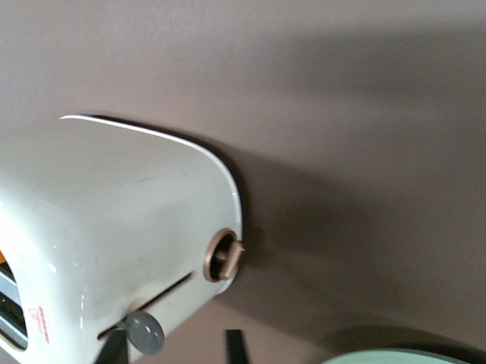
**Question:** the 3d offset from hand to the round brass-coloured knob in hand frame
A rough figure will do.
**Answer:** 2 cm to the right, then 0 cm up, then 12 cm forward

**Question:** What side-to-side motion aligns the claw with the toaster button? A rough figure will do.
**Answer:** 2 cm to the left

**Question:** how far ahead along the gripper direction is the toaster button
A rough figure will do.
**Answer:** 4 cm

